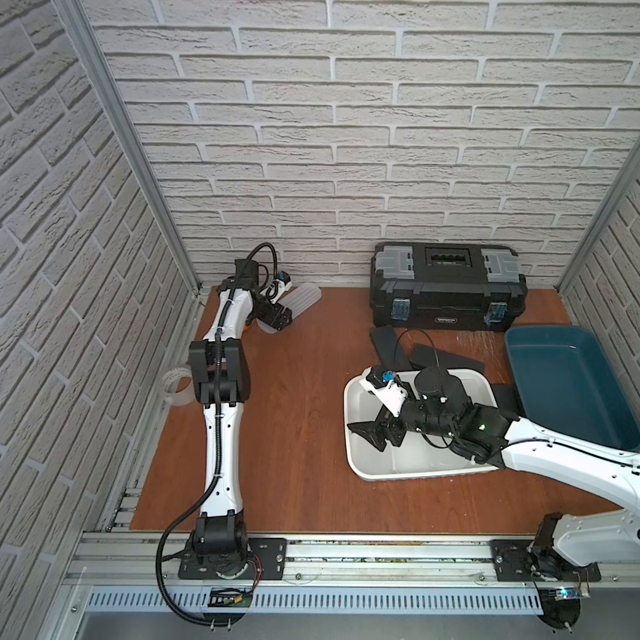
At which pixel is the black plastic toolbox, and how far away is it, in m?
(415, 285), 0.998 m
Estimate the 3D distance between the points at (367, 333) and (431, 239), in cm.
33.9
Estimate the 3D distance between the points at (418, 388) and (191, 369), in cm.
41.8
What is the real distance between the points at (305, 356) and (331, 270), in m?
0.314
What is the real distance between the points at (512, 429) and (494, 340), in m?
0.576
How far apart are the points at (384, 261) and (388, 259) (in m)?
0.010
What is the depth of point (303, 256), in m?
1.193
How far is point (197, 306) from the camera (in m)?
1.206
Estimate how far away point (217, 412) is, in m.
0.708
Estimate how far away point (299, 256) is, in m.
1.197
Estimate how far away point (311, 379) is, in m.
1.020
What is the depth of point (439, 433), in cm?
62.8
